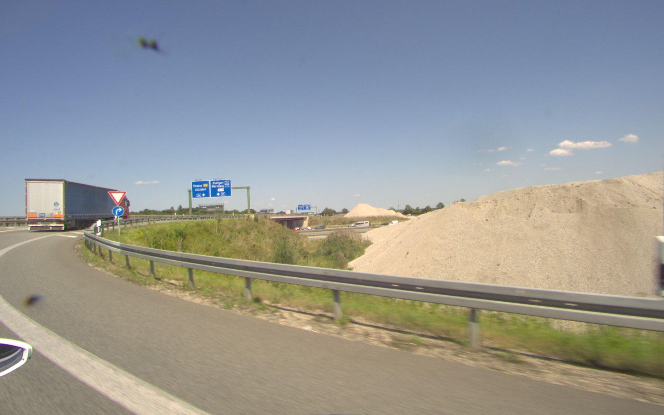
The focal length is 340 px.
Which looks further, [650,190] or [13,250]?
[650,190]

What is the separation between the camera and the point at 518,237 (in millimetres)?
26025

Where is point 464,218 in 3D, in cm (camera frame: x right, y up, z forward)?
(1241, -38, 3184)

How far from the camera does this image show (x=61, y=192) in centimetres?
2639

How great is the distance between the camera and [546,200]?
28.2m

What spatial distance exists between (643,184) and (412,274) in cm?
1935

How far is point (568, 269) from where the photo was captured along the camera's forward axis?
2208 cm

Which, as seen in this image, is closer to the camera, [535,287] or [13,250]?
[13,250]

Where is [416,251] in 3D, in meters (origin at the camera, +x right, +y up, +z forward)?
(7.89, -3.38, 31.85)

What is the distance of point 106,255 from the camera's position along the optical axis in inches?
518

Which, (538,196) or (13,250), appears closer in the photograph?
(13,250)

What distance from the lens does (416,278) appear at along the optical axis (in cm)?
2829

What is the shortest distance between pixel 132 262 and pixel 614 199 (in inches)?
1250

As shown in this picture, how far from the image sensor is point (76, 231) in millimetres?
25601

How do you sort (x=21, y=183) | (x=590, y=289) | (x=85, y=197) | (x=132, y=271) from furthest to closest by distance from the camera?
(x=85, y=197) > (x=21, y=183) > (x=590, y=289) > (x=132, y=271)

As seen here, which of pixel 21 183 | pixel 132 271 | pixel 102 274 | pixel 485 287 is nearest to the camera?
pixel 102 274

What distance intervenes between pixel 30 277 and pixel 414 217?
46.4 m

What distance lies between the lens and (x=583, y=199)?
26.6m

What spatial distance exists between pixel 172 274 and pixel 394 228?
47.9m

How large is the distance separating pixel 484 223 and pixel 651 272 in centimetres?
1118

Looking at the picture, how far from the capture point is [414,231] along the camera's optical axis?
124ft

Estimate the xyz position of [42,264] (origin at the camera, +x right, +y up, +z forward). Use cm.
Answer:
(-860, -144, 1005)

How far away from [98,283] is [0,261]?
610 centimetres
